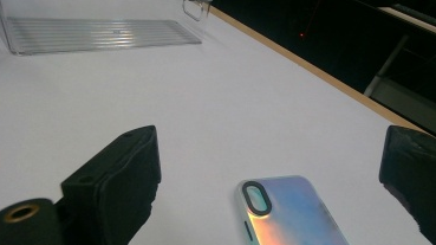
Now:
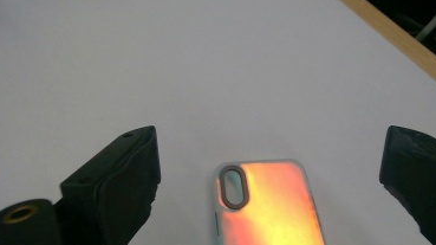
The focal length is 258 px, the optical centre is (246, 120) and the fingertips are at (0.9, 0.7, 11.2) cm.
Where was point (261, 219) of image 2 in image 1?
[286, 223]
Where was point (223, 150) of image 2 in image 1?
[239, 171]
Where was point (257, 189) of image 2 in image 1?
[276, 199]
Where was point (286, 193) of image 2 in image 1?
[301, 201]
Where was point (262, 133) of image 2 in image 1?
[269, 156]
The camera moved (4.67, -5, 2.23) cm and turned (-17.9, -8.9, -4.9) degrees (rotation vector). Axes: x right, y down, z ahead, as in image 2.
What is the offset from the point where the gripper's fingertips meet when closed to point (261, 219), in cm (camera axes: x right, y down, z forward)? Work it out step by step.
Match in image 1: (286, 223)
Lens distortion: small
With the camera's turn undone = (286, 223) rotated by (17.9, 8.9, 4.9) degrees = (319, 144)
Disparity in y = 144 - 219 = -75 px
Pixels from centre = 144 - 120 = 24 px
Depth = (focal length · move down - pixels from centre · move ahead) / disparity = (258 · (-5) - 24 · 2.23) / (-75) = (-1290 - 53.52) / (-75) = -1343.52 / (-75) = 17.9 cm
Right of the camera = (x - centre x) · depth / focal length = (261 - 246) · 17.9 / 258 = 1.0 cm
Down from the camera = (y - centre y) · depth / focal length = (219 - 120) · 17.9 / 258 = 6.9 cm
From the fingertips = (right, down, depth) - fingertips = (1.0, 6.9, 17.9) - (0.9, 0.7, 11.2) = (0.1, 6.2, 6.7) cm
If I closed now, would that point be between the fingertips? no
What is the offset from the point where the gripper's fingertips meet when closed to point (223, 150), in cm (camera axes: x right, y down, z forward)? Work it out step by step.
Match in image 1: (239, 171)
Lens distortion: small
With the camera's turn undone = (239, 171) rotated by (17.9, 8.9, 4.9) degrees = (279, 91)
Disparity in y = 91 - 150 = -59 px
Pixels from centre = 91 - 120 = -29 px
Depth = (focal length · move down - pixels from centre · move ahead) / disparity = (258 · (-5) - (-29) · 2.23) / (-59) = (-1290 - (-64.67)) / (-59) = -1225.33 / (-59) = 20.8 cm
Right of the camera = (x - centre x) · depth / focal length = (223 - 246) · 20.8 / 258 = -1.9 cm
Down from the camera = (y - centre y) · depth / focal length = (150 - 120) · 20.8 / 258 = 2.4 cm
From the fingertips = (right, down, depth) - fingertips = (-1.9, 2.4, 20.8) - (0.9, 0.7, 11.2) = (-2.8, 1.7, 9.6) cm
If I closed now, would that point be between the fingertips? no
